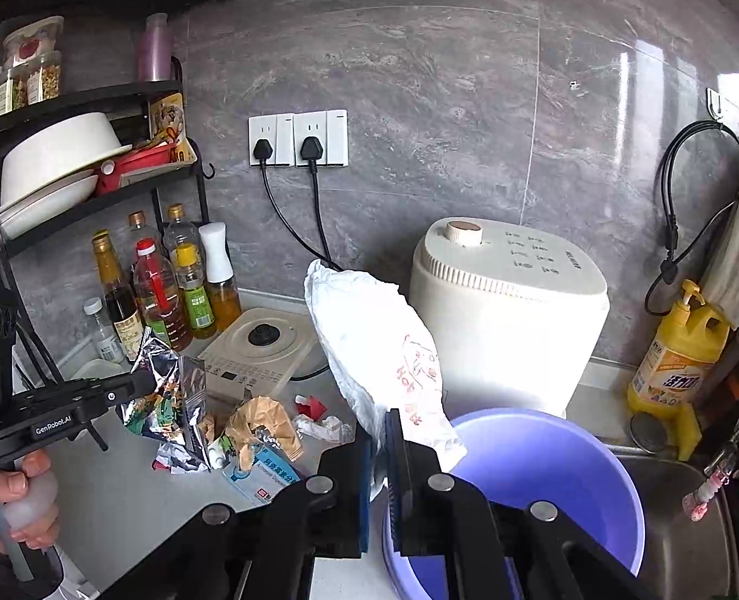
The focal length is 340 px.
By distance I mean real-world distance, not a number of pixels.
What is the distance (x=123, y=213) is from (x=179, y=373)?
559 mm

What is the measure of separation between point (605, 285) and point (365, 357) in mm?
259

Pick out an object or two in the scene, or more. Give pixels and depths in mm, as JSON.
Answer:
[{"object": "cream appliance", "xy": [505, 308], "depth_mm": 253}, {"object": "white paper bag", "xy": [374, 351], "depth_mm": 136}]

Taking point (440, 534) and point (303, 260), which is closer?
point (440, 534)

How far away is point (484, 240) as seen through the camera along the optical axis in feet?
1.092

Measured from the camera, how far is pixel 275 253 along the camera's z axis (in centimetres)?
59.5

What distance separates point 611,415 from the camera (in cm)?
42.1

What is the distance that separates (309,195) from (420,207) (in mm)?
180

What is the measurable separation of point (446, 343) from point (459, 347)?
12mm

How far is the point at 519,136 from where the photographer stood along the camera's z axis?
380 millimetres

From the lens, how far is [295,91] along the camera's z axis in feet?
1.442

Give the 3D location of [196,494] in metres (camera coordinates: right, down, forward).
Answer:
(-0.214, 0.231, 0.319)

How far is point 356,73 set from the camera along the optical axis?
40.3 centimetres

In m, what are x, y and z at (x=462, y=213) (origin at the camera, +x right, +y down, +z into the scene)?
(0.133, -0.127, 0.459)

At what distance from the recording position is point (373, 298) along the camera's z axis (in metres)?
0.148

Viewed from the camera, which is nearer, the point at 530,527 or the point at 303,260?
the point at 530,527

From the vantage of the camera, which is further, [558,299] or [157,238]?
[157,238]

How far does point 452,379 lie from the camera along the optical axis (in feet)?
0.987
